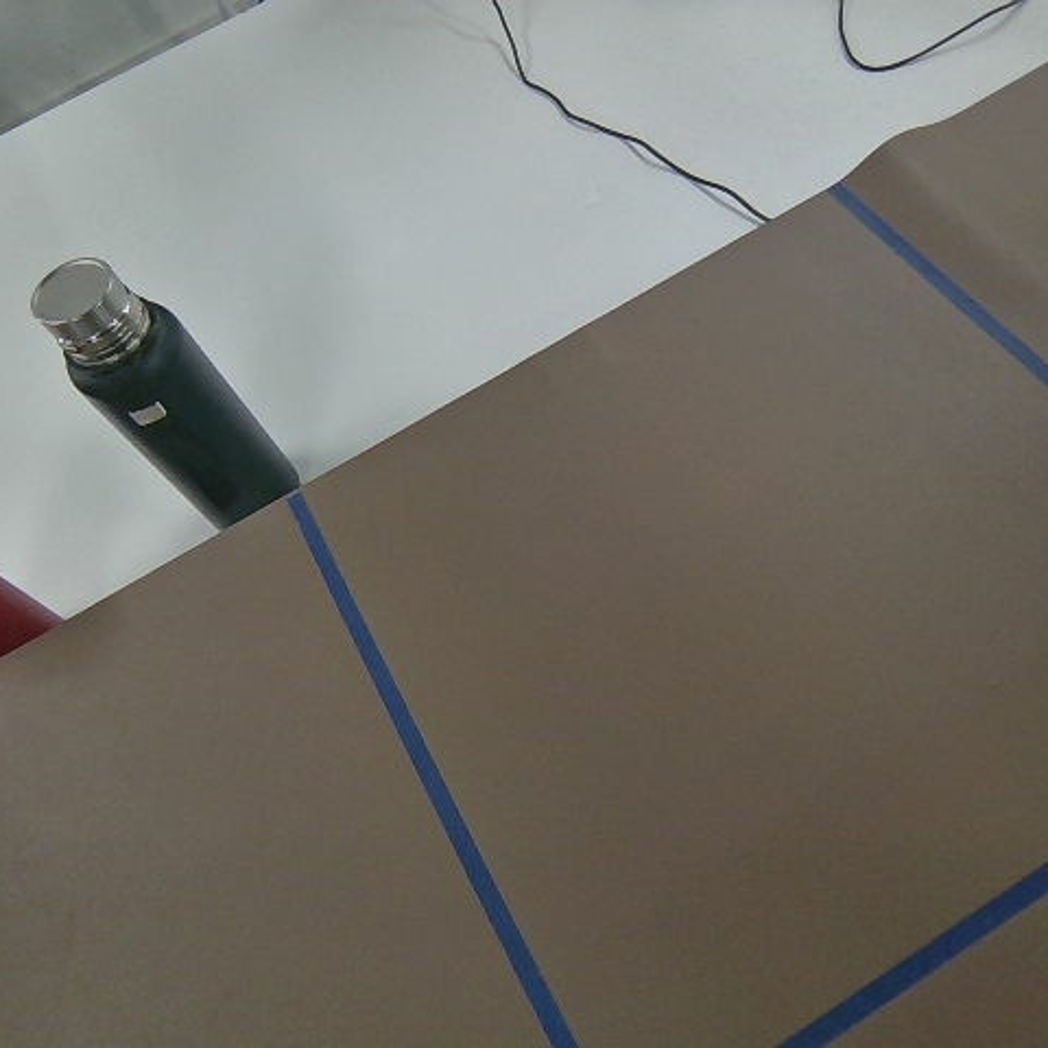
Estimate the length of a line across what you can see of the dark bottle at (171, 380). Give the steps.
Physical size ≈ 6.5 cm
Edge pixels: (121, 431), (200, 353)
Size in pixels = √((200 − 121)² + (431 − 353)²) = 111 px
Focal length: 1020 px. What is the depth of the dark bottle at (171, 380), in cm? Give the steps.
Depth = focal length × physical size / size in pixels = 1020 × 6.5 / 111 = 59.7 cm
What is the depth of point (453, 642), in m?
0.55
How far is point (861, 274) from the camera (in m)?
0.63
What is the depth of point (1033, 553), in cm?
52.0
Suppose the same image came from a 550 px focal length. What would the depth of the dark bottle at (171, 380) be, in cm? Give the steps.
Depth = focal length × physical size / size in pixels = 550 × 6.5 / 111 = 32.2 cm
